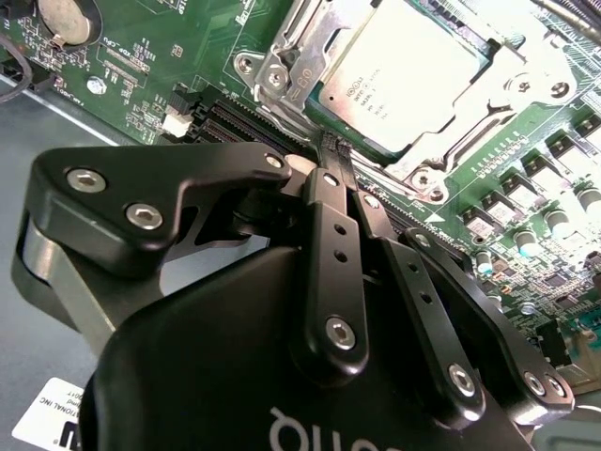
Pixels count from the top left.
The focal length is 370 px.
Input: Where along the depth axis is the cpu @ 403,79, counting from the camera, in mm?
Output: 126
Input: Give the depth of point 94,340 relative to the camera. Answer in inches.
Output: 2.6
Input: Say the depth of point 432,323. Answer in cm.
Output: 8.5
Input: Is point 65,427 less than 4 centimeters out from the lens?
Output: No
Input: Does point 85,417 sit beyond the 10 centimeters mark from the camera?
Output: No
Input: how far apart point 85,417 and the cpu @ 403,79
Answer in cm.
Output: 12.5
